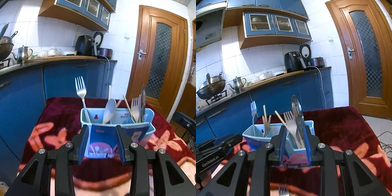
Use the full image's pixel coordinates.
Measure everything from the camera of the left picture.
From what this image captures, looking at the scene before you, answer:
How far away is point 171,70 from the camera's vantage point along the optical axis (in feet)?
3.435

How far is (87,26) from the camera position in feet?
3.608

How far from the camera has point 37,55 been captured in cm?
65.9

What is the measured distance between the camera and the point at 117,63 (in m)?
1.452

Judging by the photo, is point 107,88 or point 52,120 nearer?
point 52,120

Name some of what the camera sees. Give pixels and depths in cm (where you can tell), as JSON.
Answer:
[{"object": "metal spoon", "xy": [143, 96], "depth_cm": 22.7}, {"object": "wooden door", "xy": [159, 66], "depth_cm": 113.1}, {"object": "white plastic spoon", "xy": [110, 109], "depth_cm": 20.3}, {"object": "light blue utensil caddy", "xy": [148, 120]}, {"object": "metal fork", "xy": [80, 90], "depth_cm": 23.3}, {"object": "kettle", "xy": [22, 54]}]

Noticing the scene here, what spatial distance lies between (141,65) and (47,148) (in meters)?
1.468

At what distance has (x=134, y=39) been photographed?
1163mm

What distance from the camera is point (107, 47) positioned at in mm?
1422

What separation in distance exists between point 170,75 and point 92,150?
4.962ft

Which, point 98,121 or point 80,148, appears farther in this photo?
point 98,121

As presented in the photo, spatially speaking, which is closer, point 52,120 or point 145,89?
point 52,120

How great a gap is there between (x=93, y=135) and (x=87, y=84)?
2.632 feet

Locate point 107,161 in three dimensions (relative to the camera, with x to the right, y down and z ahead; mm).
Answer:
(23, 160, 193)

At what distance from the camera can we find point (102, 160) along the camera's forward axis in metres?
0.196

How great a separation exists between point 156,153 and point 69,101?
430mm

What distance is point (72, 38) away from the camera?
111.0 centimetres

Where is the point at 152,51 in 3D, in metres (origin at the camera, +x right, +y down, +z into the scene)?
(0.803, -0.714, 1.089)
